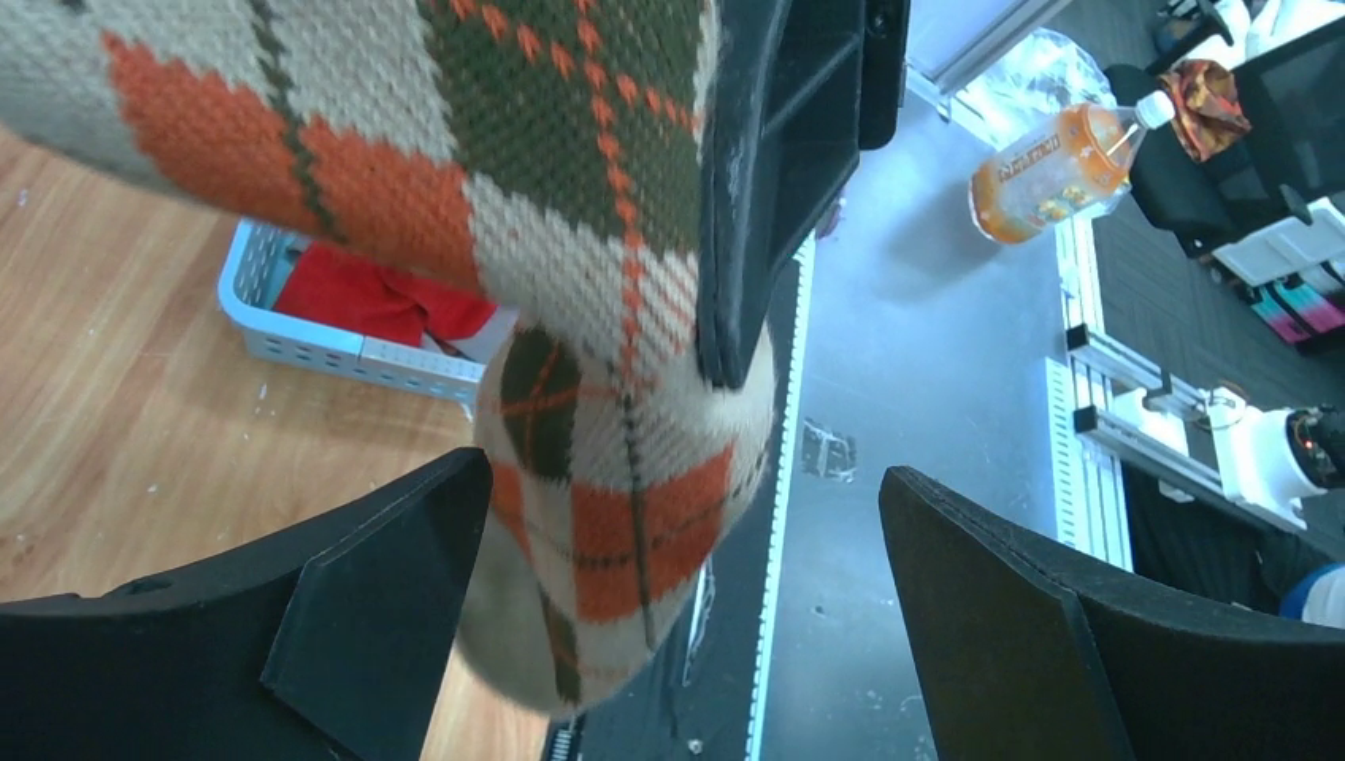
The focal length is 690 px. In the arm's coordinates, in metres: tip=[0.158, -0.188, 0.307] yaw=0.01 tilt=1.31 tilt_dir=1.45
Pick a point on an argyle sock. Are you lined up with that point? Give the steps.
Argyle sock: pixel (460, 135)
Spot straight below the gripper: (451, 599)
Offset right in the image ≈ -0.060 m
Offset up in the image ≈ 0.014 m
Image right, in the arm's axes = (cos(yaw), sin(yaw)) = (cos(0.01), sin(0.01)) = (1.000, 0.010)
Image up, in the arm's axes = (-sin(yaw), cos(yaw)) = (-0.010, 1.000)
Move = offset right * image right + offset up * image up = -0.060 * (1.000, 0.010) + 0.014 * (-0.010, 1.000) = (-0.060, 0.013) m
Target = tip + move = (0.158, -0.188) + (-0.060, 0.013) = (0.098, -0.175) m
Length of the move = sqrt((-0.060)^2 + 0.013^2) = 0.061 m
Lined up (within 0.02 m)? 0.061 >= 0.02, so no
